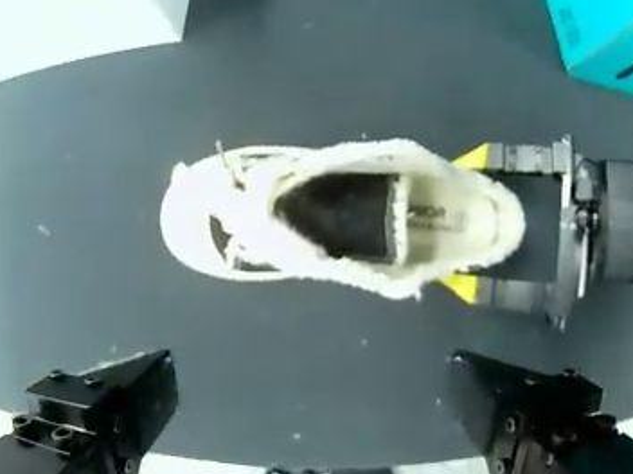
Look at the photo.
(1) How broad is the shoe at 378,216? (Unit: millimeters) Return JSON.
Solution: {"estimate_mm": 78}
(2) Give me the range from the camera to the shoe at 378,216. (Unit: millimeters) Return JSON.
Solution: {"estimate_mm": 225}
